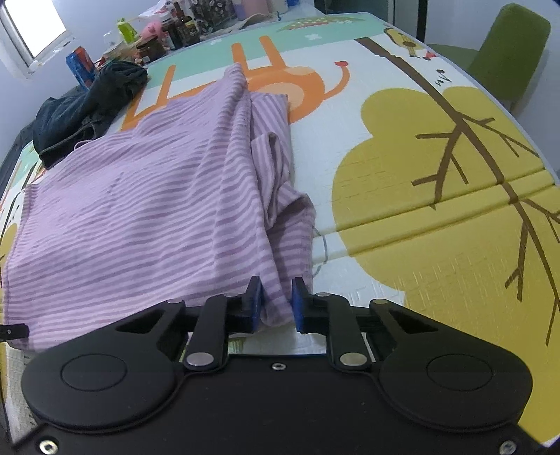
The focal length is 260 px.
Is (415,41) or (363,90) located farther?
(415,41)

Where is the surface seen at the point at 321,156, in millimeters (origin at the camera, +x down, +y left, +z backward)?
(-61, -41, -243)

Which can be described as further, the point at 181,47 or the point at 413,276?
the point at 181,47

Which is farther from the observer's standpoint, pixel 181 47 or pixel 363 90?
pixel 181 47

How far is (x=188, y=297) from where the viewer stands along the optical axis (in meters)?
0.151

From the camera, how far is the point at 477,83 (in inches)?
11.01

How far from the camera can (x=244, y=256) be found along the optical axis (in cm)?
15.6

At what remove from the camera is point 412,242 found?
0.185 metres

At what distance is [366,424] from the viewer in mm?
35

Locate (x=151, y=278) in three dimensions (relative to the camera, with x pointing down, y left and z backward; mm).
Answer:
(43, 94, -173)

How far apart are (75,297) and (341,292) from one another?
0.226 m

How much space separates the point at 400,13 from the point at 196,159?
1942mm

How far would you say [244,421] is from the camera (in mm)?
37

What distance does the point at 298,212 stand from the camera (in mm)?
187

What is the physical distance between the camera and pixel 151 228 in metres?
0.190

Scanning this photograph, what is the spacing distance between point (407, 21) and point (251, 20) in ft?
4.661

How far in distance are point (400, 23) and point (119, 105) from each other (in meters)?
1.877
